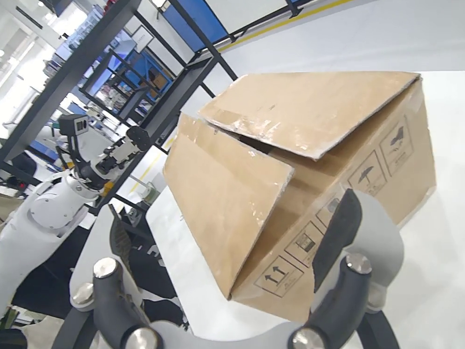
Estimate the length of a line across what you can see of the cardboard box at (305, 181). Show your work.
True span ≈ 25.2 cm
Edge pixels: (195, 238), (426, 120)
Span in the image = sqrt((426 - 195)^2 + (238 - 120)^2) = 259 px
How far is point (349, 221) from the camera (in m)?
0.087
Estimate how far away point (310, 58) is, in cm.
192.8
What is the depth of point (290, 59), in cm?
215.2
